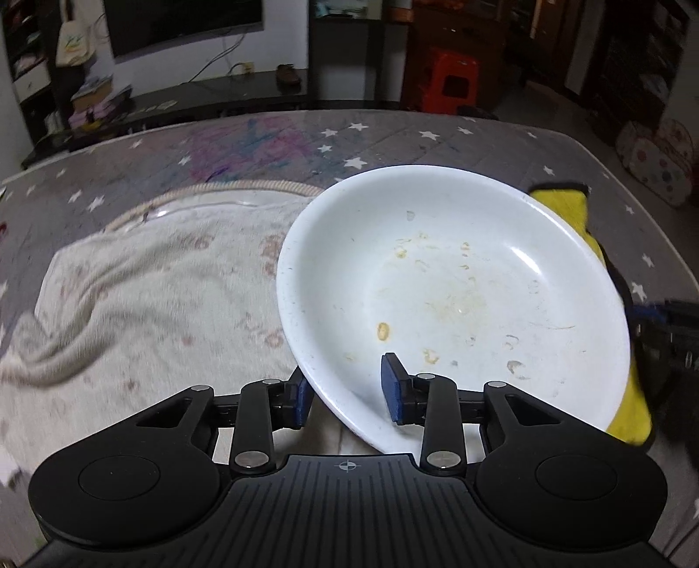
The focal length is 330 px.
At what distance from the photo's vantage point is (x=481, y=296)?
19.2cm

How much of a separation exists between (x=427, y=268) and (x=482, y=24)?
2.303 meters

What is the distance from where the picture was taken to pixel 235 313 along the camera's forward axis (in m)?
0.200

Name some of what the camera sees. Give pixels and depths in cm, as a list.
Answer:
- stained beige towel [153, 297]: 20.0 cm

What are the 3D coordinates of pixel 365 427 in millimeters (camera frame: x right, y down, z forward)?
(7, 53, 117)

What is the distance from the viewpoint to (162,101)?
4.666 ft

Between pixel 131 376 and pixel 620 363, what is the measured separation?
0.286 metres

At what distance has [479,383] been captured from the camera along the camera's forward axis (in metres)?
0.154

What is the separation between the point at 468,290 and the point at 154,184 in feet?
1.021

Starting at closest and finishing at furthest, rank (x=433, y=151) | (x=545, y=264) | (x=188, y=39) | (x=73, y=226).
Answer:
(x=545, y=264) → (x=73, y=226) → (x=433, y=151) → (x=188, y=39)

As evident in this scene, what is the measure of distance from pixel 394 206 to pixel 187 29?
2.057 m

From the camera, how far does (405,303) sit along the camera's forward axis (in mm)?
187

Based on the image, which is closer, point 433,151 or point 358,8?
point 433,151

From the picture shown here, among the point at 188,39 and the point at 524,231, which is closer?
the point at 524,231

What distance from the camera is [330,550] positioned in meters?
0.040

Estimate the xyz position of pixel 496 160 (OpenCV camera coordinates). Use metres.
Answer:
(0.179, -0.155, 0.343)

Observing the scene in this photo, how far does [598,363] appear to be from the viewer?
0.140 m

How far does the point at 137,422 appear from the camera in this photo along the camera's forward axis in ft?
0.230
